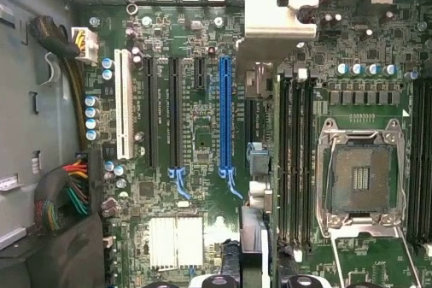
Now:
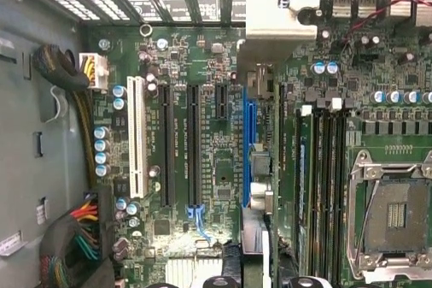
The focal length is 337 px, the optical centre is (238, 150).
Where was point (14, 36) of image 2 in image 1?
[13, 5]
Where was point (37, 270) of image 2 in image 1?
[31, 212]
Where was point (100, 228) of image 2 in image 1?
[89, 186]
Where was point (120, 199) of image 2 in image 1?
[109, 161]
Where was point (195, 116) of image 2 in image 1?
[175, 86]
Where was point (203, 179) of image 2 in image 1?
[184, 144]
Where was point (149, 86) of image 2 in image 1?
[135, 59]
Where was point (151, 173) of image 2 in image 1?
[136, 138]
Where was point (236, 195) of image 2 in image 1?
[213, 159]
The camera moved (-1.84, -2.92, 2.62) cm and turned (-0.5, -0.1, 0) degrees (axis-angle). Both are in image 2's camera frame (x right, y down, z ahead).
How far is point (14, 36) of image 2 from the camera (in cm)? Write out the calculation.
Same point in image 1: (13, 5)
Lens distortion: small
Without the rotation = (13, 5) rotated by (0.5, 0.1, 0) degrees = (13, 2)
Shift in y = 2 - 36 = -34 px
Pixels from centre = 2 - 150 = -148 px
Depth = (focal length * move down - pixels from centre * move ahead) / shift = (337 * (-2.92) - (-148) * 2.62) / (-34) = (-984.04 - (-387.76)) / (-34) = -596.28 / (-34) = 17.5 cm
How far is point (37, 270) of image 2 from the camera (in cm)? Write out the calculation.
Same point in image 1: (31, 212)
Lens distortion: small
Without the rotation = (31, 212) rotated by (0.5, 0.1, 0) degrees = (32, 209)
Shift in y = 209 - 270 = -61 px
Pixels from centre = 209 - 150 = 59 px
Depth = (focal length * move down - pixels from centre * move ahead) / shift = (337 * (-2.92) - 59 * 2.62) / (-61) = (-984.04 - 154.58) / (-61) = -1138.62 / (-61) = 18.7 cm
